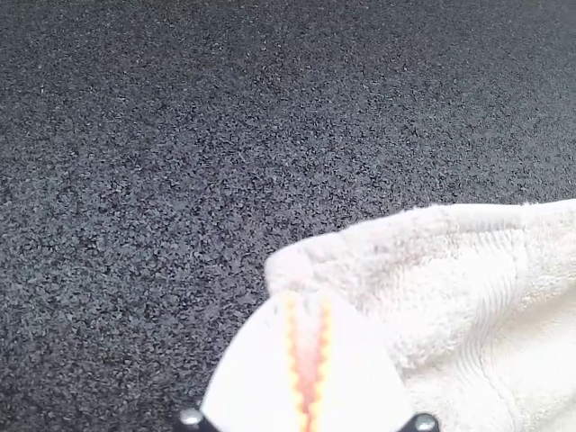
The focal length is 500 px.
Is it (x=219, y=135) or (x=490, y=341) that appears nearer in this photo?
(x=490, y=341)

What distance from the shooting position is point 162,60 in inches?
8.83

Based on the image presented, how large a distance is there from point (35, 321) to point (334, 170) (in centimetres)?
14.3

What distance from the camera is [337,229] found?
0.673 ft

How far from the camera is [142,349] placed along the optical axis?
0.160m

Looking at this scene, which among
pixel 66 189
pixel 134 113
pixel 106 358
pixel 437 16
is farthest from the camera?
pixel 437 16

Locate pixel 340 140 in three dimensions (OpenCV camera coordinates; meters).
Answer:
(0.012, -0.039, 0.229)

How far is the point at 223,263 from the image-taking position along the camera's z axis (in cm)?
18.4

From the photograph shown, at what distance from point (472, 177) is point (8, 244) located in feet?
0.724

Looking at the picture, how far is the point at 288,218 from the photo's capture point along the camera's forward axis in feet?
0.661

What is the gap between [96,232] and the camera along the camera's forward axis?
17.5 centimetres

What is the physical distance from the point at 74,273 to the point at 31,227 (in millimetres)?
29

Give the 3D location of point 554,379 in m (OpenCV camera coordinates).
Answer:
(0.102, 0.066, 0.177)

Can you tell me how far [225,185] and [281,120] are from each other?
0.151 ft

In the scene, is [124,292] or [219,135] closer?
[124,292]

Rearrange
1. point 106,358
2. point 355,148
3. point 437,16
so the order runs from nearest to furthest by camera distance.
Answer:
1. point 106,358
2. point 355,148
3. point 437,16

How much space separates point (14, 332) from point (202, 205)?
0.094 meters

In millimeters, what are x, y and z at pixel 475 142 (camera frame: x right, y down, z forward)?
(89, -45, 257)

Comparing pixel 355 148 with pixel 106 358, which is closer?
pixel 106 358

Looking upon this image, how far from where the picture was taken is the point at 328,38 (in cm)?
26.5

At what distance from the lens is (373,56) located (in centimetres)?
26.8

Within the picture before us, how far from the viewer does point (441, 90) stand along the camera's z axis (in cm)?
27.1
